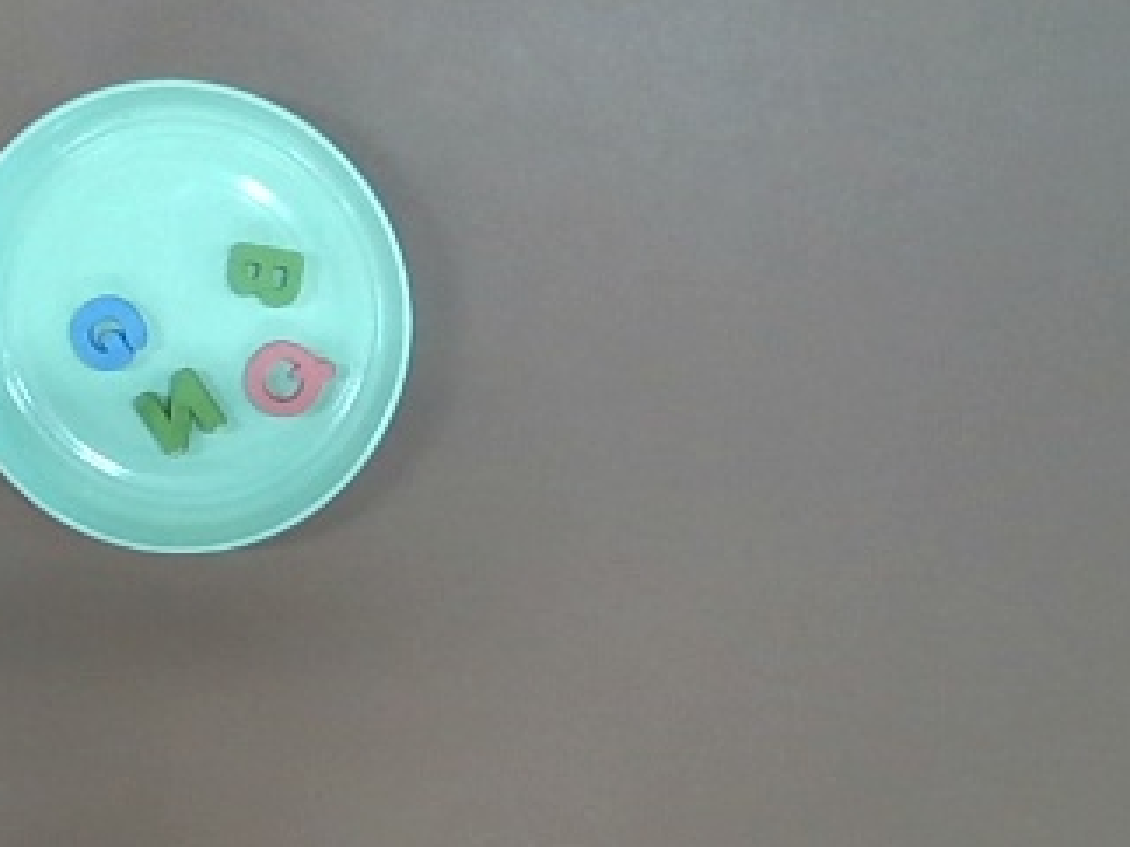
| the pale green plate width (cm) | 19.8 |
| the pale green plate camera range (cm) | 58.9 |
